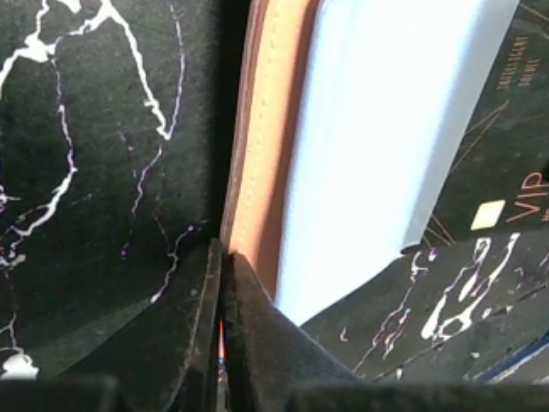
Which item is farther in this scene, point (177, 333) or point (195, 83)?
point (195, 83)

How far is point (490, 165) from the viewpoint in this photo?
0.600 ft

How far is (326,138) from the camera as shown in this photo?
0.133m

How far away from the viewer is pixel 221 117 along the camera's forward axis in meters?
0.125

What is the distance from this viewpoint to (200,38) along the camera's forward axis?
0.362ft

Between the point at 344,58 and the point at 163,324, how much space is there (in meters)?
0.058

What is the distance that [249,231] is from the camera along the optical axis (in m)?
0.141

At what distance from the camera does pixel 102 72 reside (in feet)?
0.337

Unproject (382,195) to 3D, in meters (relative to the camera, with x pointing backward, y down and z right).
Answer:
(-0.164, -0.003, 0.026)

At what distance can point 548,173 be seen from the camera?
19.9cm

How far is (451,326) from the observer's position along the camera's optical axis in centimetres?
28.5

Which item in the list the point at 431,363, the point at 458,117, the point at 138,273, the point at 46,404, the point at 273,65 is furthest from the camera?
the point at 431,363

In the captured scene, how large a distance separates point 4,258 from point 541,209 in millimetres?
162

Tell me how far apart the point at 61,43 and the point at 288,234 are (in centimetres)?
6.9

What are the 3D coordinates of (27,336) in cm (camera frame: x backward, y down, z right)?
(-13.0, 2.6, -4.9)

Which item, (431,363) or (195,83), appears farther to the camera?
(431,363)

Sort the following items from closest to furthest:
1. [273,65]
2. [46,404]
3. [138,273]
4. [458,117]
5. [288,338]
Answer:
[46,404] < [288,338] < [273,65] < [138,273] < [458,117]

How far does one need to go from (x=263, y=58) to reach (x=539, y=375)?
0.414 meters

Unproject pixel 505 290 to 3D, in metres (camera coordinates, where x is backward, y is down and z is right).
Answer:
(-0.299, 0.037, 0.101)

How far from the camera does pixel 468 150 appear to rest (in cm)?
17.4

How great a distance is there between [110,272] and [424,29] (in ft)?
0.260

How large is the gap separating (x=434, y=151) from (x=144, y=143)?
8.0cm

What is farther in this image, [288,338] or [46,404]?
[288,338]
